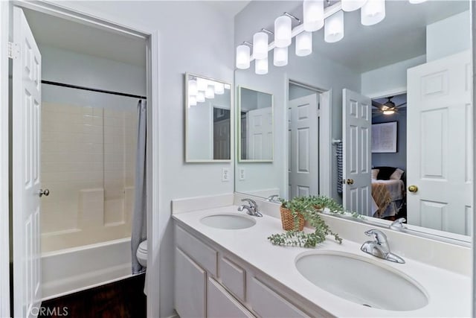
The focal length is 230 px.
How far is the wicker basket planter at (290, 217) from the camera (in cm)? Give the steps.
Edge pixels: (280, 218), (304, 218)
Physical size ≈ 13.3 cm
Size in the image = 304 − 280 = 24 px
Depth = focal length × physical size ÷ size in the image = 230 × 13.3 ÷ 24 = 127.5 cm
